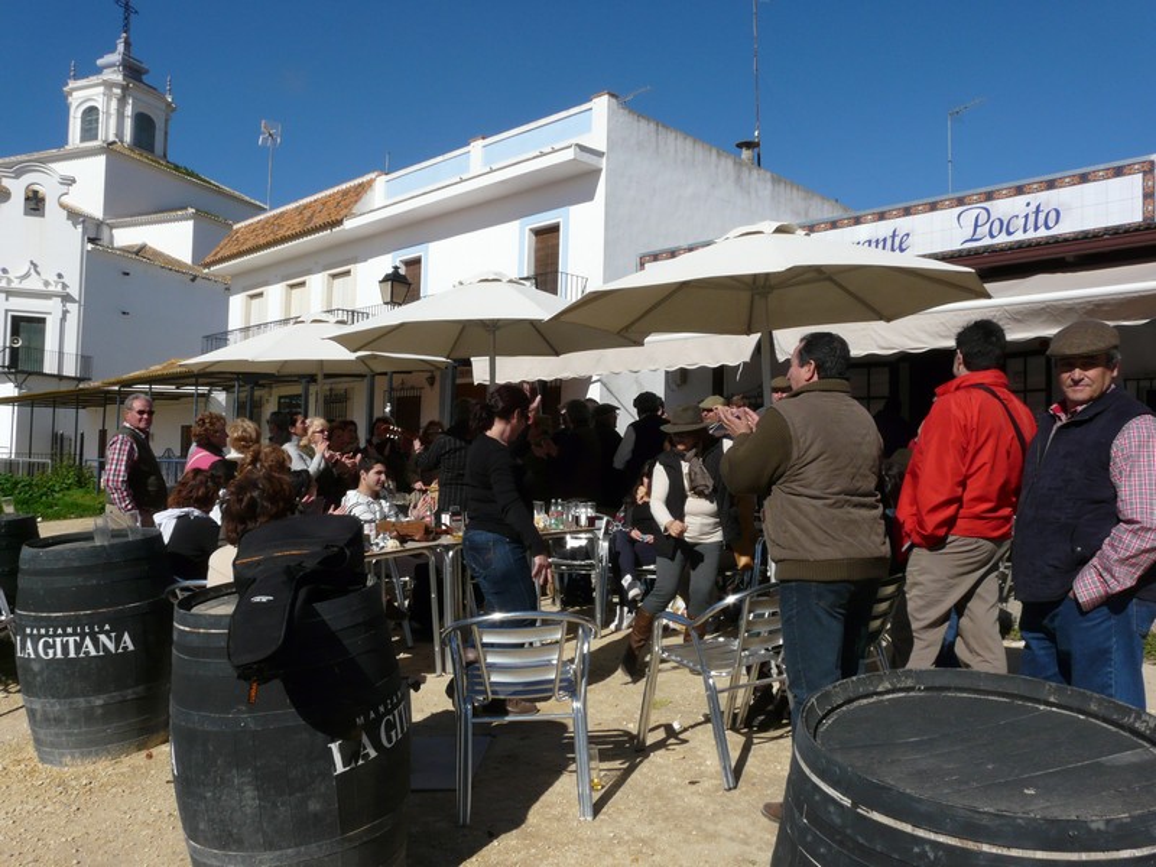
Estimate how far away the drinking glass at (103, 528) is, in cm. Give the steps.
Edges: (101, 515), (101, 545)
Real size ≈ 13.0 cm
Size in the image = 545 − 515 = 30 px
Focal length ≈ 940 px
Distance from the camera = focal length × real size / size in the image = 940 × 13.0 / 30 = 407.3 cm
